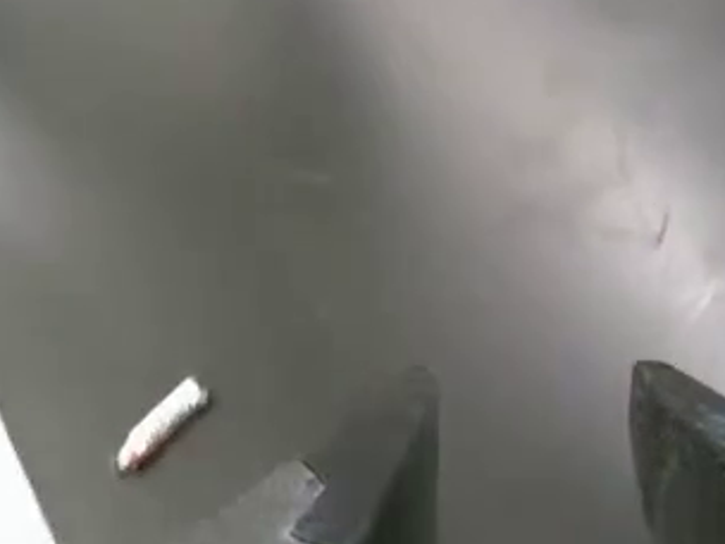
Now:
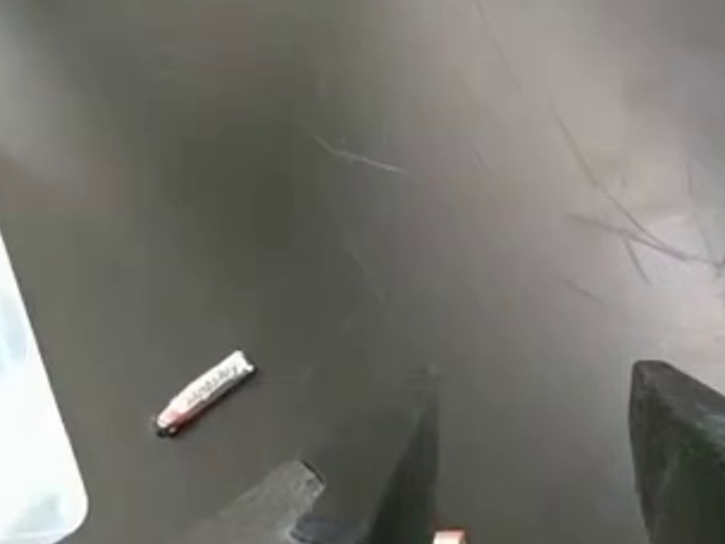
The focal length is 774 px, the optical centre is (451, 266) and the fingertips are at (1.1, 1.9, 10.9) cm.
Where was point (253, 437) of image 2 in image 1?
[218, 466]
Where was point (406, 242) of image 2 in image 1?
[354, 249]
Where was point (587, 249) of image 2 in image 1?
[538, 239]
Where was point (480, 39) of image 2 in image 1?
[412, 39]
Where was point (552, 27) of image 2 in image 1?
[480, 20]
